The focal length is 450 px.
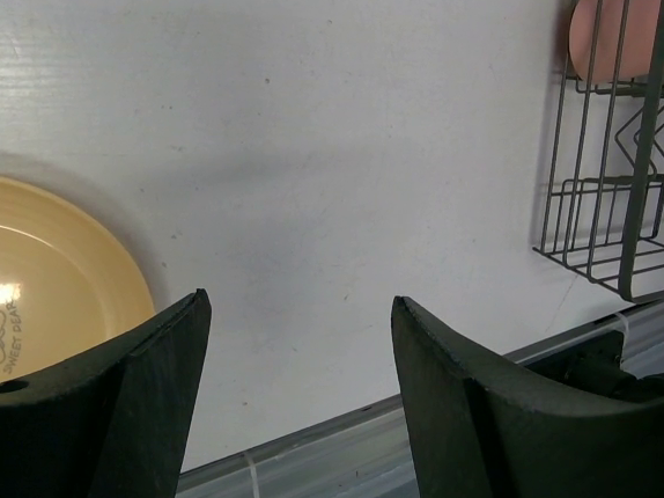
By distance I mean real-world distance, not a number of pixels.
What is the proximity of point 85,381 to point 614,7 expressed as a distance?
18.41 inches

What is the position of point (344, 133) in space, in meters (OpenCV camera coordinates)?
(0.009, -0.088, 0.345)

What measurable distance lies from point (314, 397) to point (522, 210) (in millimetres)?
277

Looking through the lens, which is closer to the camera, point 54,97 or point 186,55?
point 54,97

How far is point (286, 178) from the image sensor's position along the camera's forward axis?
330 millimetres

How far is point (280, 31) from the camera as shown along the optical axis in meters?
0.305

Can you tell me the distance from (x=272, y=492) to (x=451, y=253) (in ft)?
0.869

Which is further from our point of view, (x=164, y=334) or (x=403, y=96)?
(x=403, y=96)

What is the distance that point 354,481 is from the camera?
0.426 metres

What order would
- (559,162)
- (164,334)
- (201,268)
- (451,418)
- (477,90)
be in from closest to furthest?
(451,418) < (164,334) < (201,268) < (477,90) < (559,162)

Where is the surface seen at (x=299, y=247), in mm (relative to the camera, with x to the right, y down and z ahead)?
(-25, -1, 348)

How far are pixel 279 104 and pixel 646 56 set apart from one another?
11.93 inches

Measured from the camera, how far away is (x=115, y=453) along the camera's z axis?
0.082 m

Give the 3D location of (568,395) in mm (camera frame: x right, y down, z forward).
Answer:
(38, 23, 73)

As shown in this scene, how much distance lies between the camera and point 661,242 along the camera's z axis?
2.018 feet

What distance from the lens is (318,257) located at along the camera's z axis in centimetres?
35.8

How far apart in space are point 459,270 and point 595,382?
0.227 m

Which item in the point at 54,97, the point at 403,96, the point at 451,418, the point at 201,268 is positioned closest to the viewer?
the point at 451,418

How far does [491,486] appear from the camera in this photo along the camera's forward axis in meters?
0.066

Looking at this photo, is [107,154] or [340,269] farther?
[340,269]

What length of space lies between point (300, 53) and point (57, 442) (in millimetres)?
301

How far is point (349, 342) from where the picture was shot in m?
0.392

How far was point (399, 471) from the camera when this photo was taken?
0.453 m
